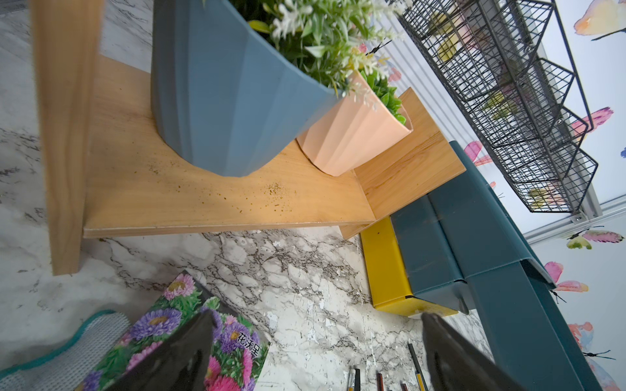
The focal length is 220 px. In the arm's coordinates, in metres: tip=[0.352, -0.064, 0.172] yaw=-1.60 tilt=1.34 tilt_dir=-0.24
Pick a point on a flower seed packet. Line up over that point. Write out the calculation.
Flower seed packet: at (240, 348)
Spot straight below the gripper: (189, 376)
Error right in the picture ≈ 0.032 m
Error up in the picture ≈ 0.020 m
Picture right, in the arm's axes = (cos(yaw), sin(yaw)) = (cos(-1.60), sin(-1.60)) = (-0.029, -1.000)
Picture up, in the arm's axes = (-sin(yaw), cos(yaw)) = (1.000, -0.029)
Move = error right × picture right + error up × picture up = 0.032 × (-0.029, -1.000) + 0.020 × (1.000, -0.029) = (0.019, -0.033) m
New position = tip + move = (0.352, -0.064) + (0.019, -0.033) = (0.371, -0.097) m
Distance to move = √(0.019² + (-0.033)²) = 0.038 m
Lined up before moving (within 0.02 m)? 0.038 ≥ 0.02, so no
